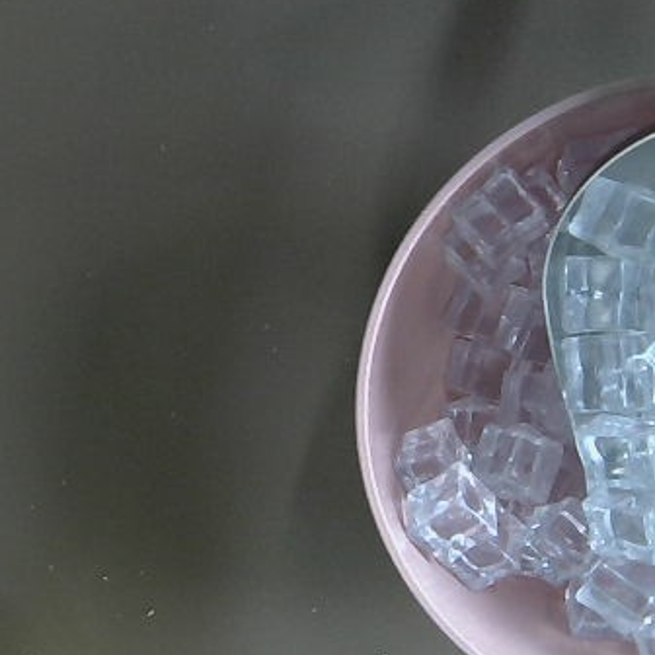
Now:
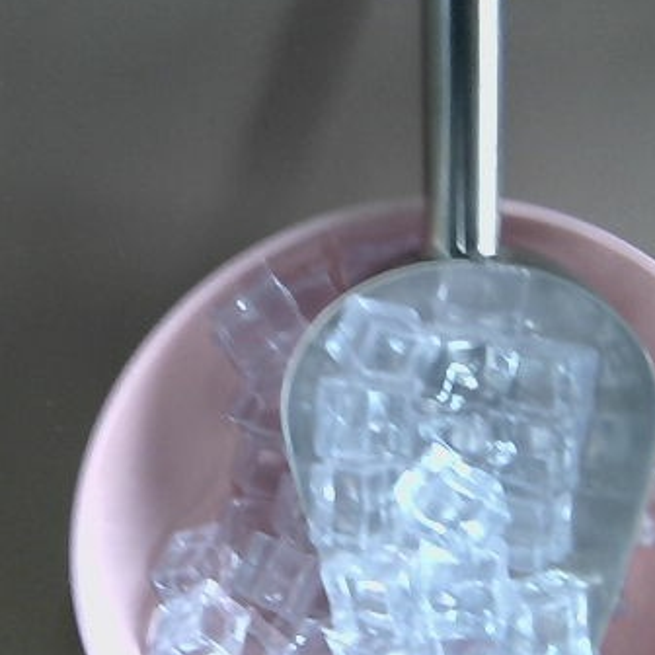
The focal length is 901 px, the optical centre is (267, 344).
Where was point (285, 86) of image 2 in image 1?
[476, 19]
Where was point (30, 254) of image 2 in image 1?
[244, 189]
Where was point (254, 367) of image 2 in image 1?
[484, 263]
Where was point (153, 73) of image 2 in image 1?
[352, 15]
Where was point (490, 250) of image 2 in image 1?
out of view
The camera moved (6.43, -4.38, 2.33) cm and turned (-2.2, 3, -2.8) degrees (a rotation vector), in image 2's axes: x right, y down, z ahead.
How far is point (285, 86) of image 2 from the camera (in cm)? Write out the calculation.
Same point in image 1: (476, 19)
Lens distortion: small
Without the rotation = (476, 19) rotated by (2.2, -3, 2.8) degrees = (446, -7)
Parallax in x = 446 - 285 = 161 px
Pixels from centre = 446 - 267 = 179 px
Depth = (focal length · move right - pixels from centre · move ahead) / parallax = (901 · 6.43 - 179 · 2.33) / 161 = (5793.43 - 417.07) / 161 = 5376.36 / 161 = 33.4 cm
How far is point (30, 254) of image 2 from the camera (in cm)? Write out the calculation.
Same point in image 1: (244, 189)
Lens distortion: small
Without the rotation = (244, 189) rotated by (2.2, -3, 2.8) degrees = (205, 151)
Parallax in x = 205 - 30 = 175 px
Pixels from centre = 205 - 267 = -62 px
Depth = (focal length · move right - pixels from centre · move ahead) / parallax = (901 · 6.43 - (-62) · 2.33) / 175 = (5793.43 - (-144.46)) / 175 = 5937.89 / 175 = 33.9 cm
